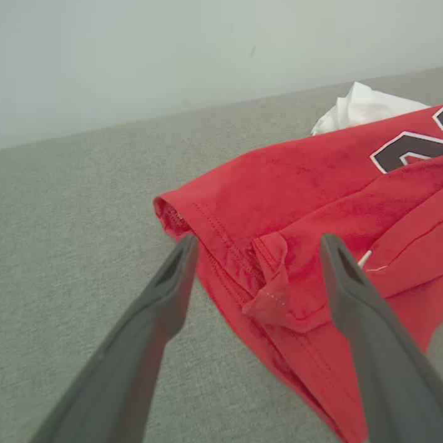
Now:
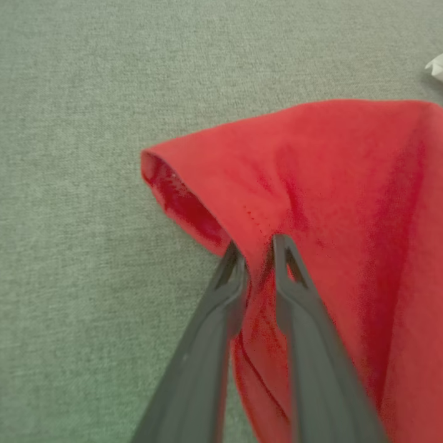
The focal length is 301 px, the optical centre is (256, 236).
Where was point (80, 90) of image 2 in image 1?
[116, 188]
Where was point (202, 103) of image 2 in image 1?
[182, 181]
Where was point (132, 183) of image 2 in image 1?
[150, 225]
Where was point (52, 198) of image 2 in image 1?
[109, 239]
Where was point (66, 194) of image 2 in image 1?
[116, 236]
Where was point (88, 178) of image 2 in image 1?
[126, 227]
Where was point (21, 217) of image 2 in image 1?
[94, 251]
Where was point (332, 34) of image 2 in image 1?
[253, 132]
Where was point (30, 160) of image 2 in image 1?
[95, 225]
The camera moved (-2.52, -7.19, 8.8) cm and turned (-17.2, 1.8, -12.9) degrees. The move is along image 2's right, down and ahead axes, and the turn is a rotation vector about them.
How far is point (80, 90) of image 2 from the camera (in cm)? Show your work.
Same point in image 1: (116, 188)
Lens distortion: too large to triangulate
Estimated depth ~ 13.9 cm
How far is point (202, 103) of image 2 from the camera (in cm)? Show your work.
Same point in image 1: (182, 181)
Lens distortion: small
Without the rotation = (182, 181) rotated by (17.2, -1.8, 12.9) degrees = (189, 60)
Parallax in y = 60 - 103 = -43 px
Pixels from centre = 60 - 236 = -176 px
Depth = (focal length * move down - pixels from centre * move ahead) / parallax = (301 * (-7.19) - (-176) * 8.8) / (-43) = (-2164.19 - (-1548.8)) / (-43) = -615.39 / (-43) = 14.3 cm
